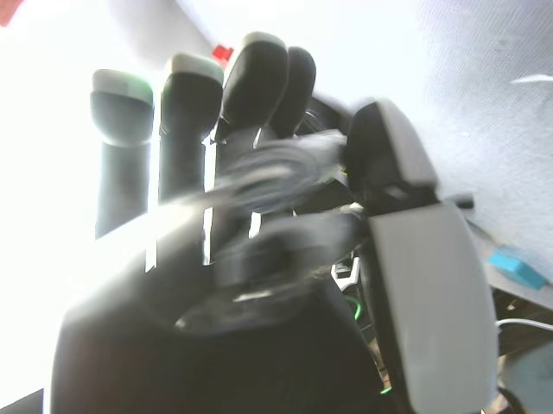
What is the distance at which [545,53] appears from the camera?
0.270 feet

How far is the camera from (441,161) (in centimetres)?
21.2

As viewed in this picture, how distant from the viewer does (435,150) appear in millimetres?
204
